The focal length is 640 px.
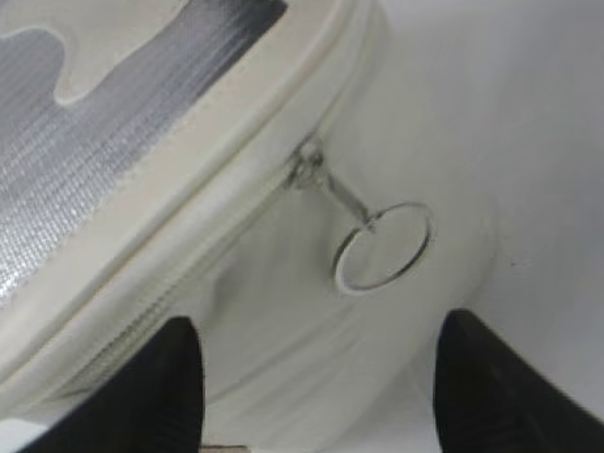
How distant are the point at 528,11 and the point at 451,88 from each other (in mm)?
39

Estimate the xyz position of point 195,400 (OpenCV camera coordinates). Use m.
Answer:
(-0.019, 0.031, 0.114)

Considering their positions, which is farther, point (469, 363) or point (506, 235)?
point (506, 235)

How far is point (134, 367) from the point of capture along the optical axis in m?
0.097

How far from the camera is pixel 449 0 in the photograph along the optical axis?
0.252 metres

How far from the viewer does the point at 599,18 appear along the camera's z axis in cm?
22.1

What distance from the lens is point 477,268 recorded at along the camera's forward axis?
8.07 inches

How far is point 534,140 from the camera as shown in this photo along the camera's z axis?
0.713 ft

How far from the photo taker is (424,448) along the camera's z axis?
0.654 ft

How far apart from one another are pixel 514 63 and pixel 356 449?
5.75 inches

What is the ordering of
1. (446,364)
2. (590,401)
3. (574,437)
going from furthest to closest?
(590,401), (446,364), (574,437)

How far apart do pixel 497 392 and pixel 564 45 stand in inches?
6.85

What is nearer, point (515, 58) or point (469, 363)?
point (469, 363)

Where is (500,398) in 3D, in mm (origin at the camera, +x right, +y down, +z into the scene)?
(27, 23, 86)

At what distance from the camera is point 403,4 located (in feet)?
0.859

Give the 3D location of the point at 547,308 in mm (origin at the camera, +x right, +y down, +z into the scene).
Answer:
(76, 26, 196)

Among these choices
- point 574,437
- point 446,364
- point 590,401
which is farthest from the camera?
point 590,401

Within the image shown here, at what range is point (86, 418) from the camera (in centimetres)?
8.4

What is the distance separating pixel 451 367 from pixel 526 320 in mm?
102

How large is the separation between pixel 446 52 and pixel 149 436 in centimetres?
19.7

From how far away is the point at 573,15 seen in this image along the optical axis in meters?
0.226

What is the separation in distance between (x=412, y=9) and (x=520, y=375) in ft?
0.655

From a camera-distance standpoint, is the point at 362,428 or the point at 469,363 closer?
the point at 469,363
